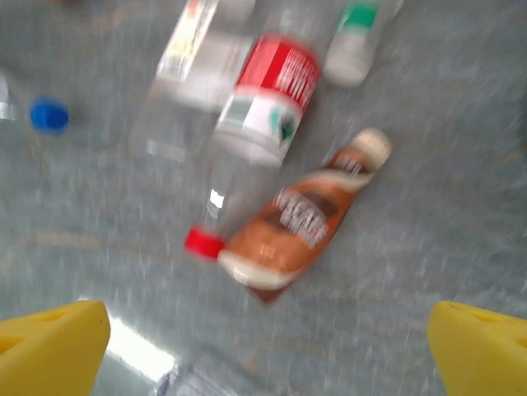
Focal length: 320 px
Need the left-right offset of the brown bottle at x=300, y=224 wrt the fingertips. Measure in inches. Tell me briefly.

For the brown bottle at x=300, y=224: 1.0 inches to the right.

Give me the in-plane correction for aiming the gripper at the red-label bottle at x=272, y=91. Measure in inches. Tell me briefly.

It needs 0.2 inches to the right and 1.4 inches up.

Would you say the white-label bottle at x=193, y=50 is left or right of the gripper? Tell me briefly.

From what I can see, left.

Estimate the vertical offset, in the gripper frame, from the end-effector axis to the white-label bottle at x=193, y=50. Measure in inches. Tell me briefly.

Nudge it 2.5 inches up.

In gripper-forward terms, how far away is the white-label bottle at x=193, y=50 from the tips, in inches? Tell me briefly.

Close to 9.6 inches.

